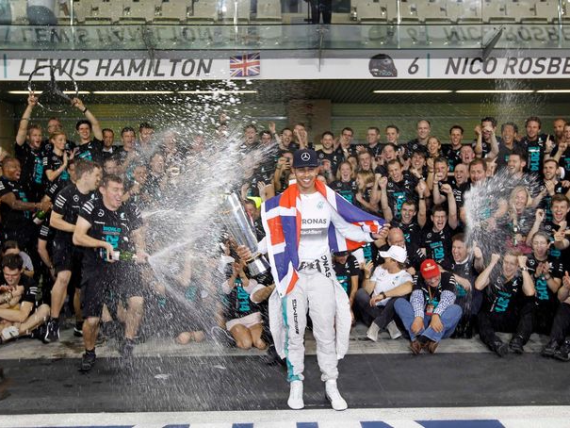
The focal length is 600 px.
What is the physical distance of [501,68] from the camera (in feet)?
34.4

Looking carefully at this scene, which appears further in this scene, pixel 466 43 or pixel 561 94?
pixel 561 94

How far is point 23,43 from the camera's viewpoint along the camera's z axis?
1035 centimetres

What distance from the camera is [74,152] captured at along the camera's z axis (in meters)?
8.23

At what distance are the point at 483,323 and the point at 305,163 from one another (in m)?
3.02

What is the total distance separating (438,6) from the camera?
10.7 meters

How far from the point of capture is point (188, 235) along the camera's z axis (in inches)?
288

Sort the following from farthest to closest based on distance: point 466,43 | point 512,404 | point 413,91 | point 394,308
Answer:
point 413,91, point 466,43, point 394,308, point 512,404

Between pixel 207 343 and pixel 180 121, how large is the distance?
7.19m

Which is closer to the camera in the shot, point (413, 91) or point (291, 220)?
point (291, 220)

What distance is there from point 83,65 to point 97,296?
5.93 meters

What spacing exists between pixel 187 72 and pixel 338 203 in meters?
6.22

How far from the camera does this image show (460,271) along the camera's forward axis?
6.79m

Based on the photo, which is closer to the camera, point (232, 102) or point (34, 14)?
point (34, 14)

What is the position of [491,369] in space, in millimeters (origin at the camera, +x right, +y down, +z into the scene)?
(1975, 1484, 5687)

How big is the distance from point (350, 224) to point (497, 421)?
6.29ft

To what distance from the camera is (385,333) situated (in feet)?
22.7

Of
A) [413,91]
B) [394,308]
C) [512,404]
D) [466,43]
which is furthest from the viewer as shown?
[413,91]

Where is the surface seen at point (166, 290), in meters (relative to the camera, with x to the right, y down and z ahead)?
(-1.33, 0.86, 6.72)

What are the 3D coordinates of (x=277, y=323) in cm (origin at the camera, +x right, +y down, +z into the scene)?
(-7, 95, 519)

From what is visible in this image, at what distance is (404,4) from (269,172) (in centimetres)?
444

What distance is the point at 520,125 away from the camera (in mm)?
13056

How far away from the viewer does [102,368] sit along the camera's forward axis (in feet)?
19.0
